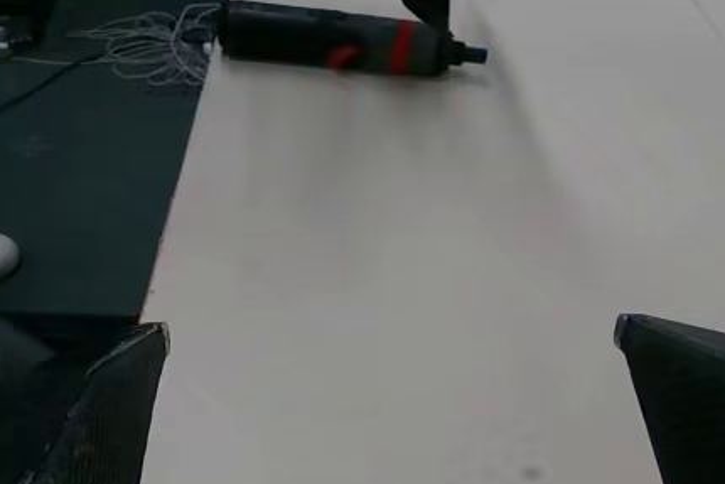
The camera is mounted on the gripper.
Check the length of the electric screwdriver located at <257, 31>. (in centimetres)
17.7 cm

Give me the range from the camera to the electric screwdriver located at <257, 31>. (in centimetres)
43.1 cm

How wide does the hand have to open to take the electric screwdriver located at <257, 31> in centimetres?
3.5 cm

